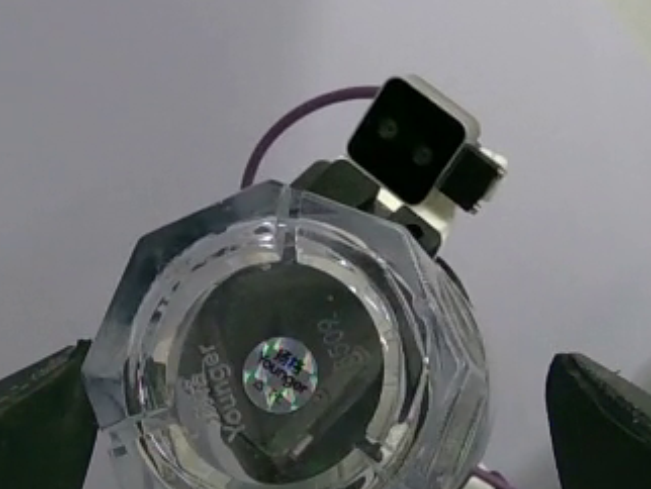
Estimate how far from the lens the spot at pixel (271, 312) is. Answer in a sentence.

The distance between the lens and the spot at pixel (271, 312) is 13.3 centimetres.

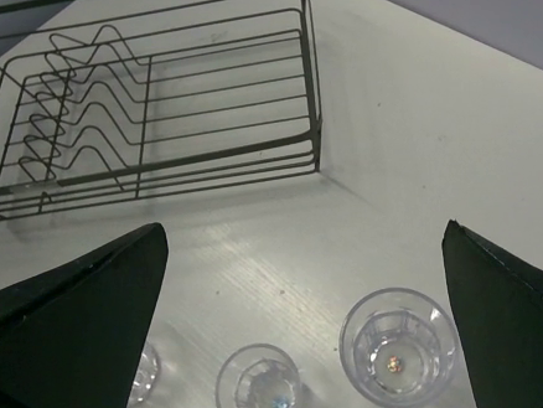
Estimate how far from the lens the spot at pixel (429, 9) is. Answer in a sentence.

The distance between the lens and the spot at pixel (429, 9) is 57.9 centimetres.

